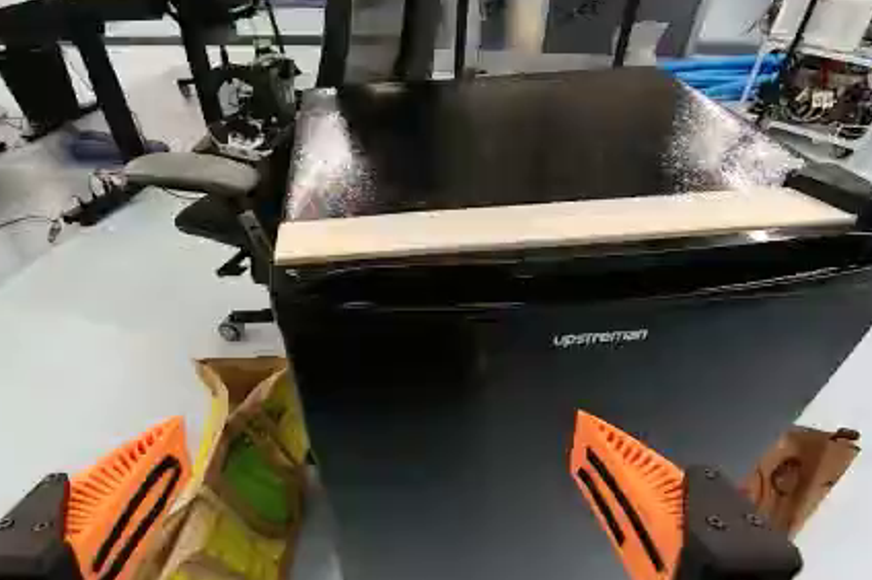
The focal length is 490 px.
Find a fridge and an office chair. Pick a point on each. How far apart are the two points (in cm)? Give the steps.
Fridge: pixel (494, 465), depth ≈ 46.7 cm
Office chair: pixel (371, 3), depth ≈ 72.7 cm
Gap in the image plane ≈ 62.6 cm
Depth gap = 72.7 − 46.7 = 26.0 cm
Distance = √(gap in the image plane² + depth gap²) = √(62.6² + 26.0²) = 67.8 cm
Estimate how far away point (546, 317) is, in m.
0.342
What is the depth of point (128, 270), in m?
1.732
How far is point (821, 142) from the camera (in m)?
2.243
